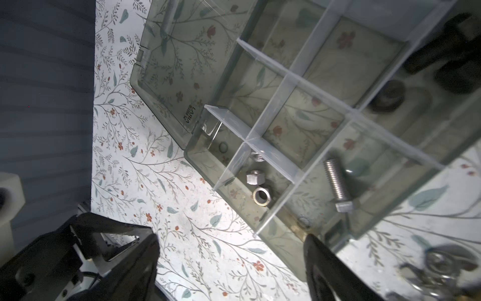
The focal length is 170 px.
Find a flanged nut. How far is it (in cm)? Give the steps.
Position in the image: (256, 177)
Opposite edges: (246, 177), (265, 177)
Size in pixels = 265 - 246 = 19 px
Actual size ≈ 2.4 cm
Distance from the camera = focal length * actual size / size in pixels = 170 * 2.4 / 19 = 21.5 cm
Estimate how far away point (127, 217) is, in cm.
40.2
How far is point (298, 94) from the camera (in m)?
0.199
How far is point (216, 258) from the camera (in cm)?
28.6
